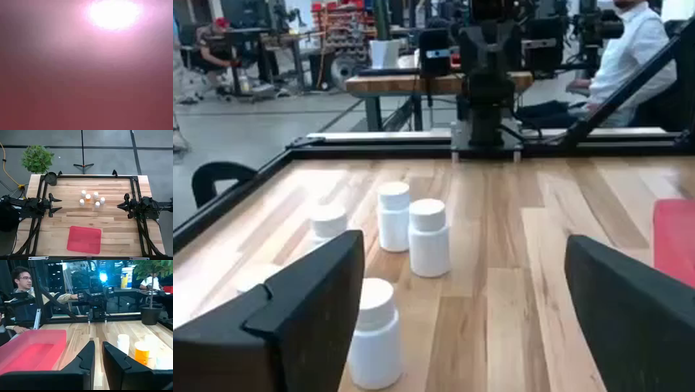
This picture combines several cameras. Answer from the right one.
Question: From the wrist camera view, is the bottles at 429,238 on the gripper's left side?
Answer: Yes.

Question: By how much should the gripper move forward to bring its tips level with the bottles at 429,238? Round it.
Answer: Approx. 0.27 metres.

